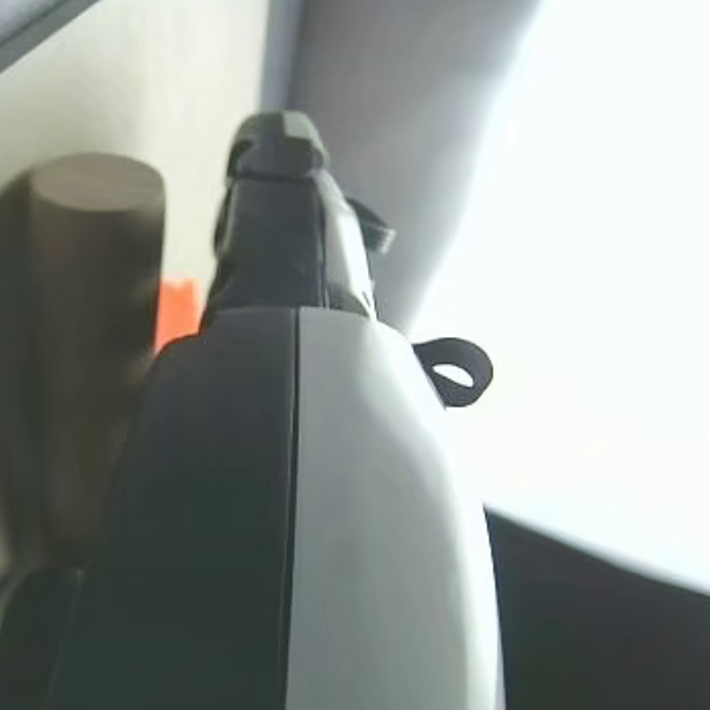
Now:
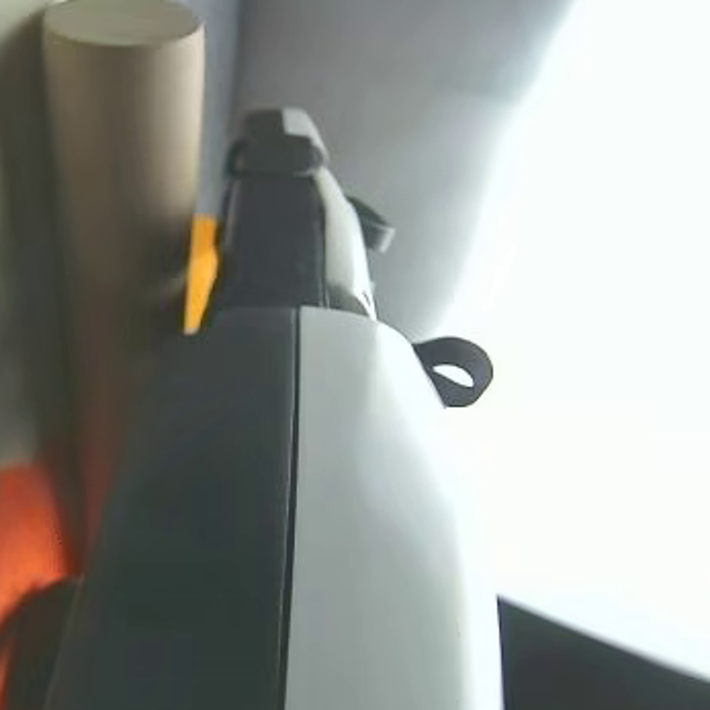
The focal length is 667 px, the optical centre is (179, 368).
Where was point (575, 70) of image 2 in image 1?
[545, 52]
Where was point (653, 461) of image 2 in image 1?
[620, 378]
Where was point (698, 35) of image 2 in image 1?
[633, 27]
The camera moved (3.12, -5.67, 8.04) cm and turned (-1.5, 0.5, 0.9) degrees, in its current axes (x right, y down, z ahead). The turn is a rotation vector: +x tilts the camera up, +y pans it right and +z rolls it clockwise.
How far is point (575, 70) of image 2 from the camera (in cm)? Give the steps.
In image 1: (545, 52)
Lens distortion: too large to triangulate
Depth ~ 21.6 cm
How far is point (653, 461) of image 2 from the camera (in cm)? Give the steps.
In image 1: (620, 378)
Lens distortion: too large to triangulate
Depth ~ 33.3 cm
